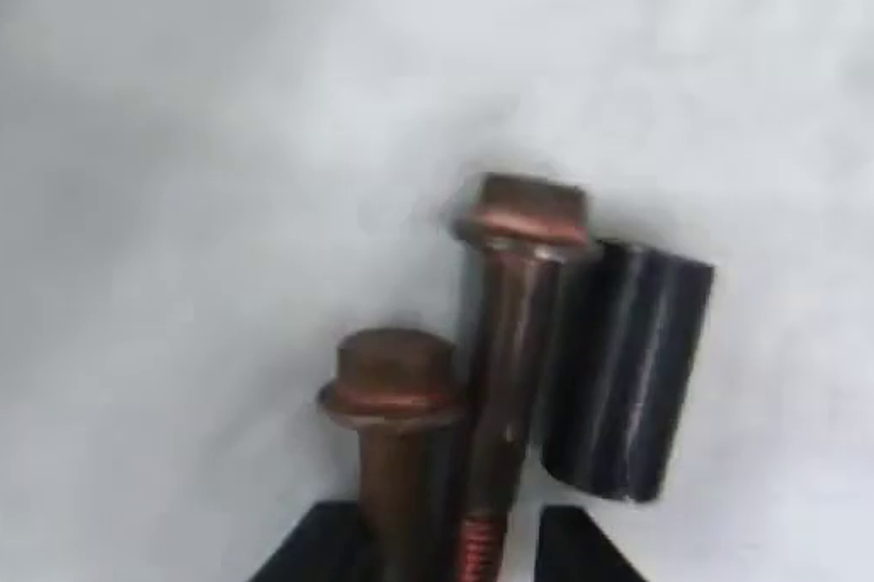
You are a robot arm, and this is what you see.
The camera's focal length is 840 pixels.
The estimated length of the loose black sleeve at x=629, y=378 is 32 mm.
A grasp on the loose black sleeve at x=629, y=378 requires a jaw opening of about 16 mm.
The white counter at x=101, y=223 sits 97 mm from the camera.
